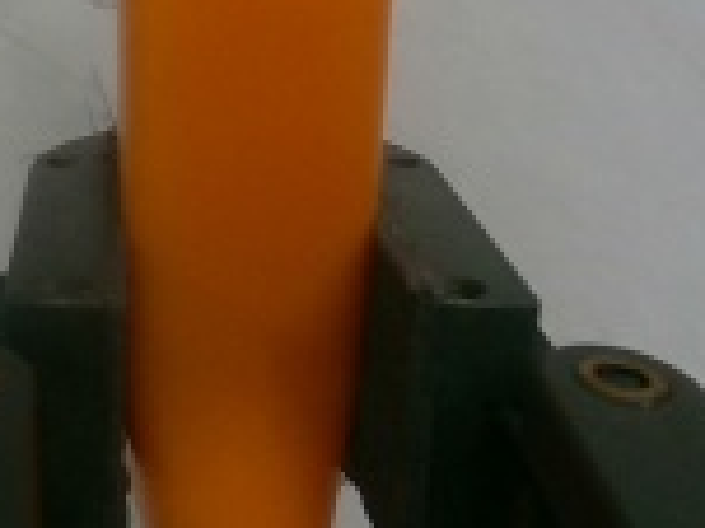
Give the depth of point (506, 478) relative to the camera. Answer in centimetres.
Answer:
Around 8.2 centimetres.
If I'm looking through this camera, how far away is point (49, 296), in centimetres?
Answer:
Around 7.4 centimetres.
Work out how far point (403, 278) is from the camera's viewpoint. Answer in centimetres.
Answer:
Around 8.2 centimetres.
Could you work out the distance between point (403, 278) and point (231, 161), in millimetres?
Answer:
Around 16 millimetres.
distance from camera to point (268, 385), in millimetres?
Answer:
Around 89 millimetres.
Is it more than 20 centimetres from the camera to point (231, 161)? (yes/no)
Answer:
No.
